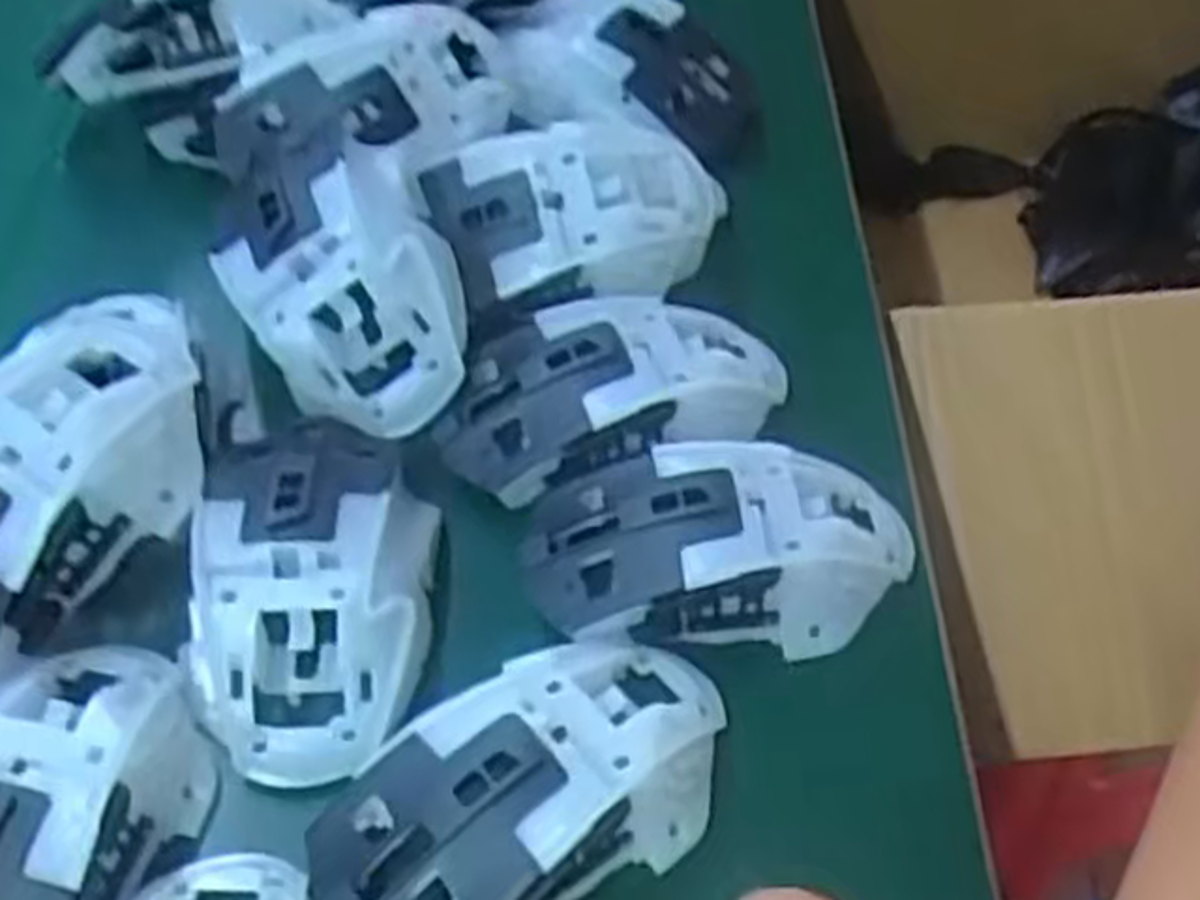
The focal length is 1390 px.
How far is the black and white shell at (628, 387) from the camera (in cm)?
44.2
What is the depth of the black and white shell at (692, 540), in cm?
41.3
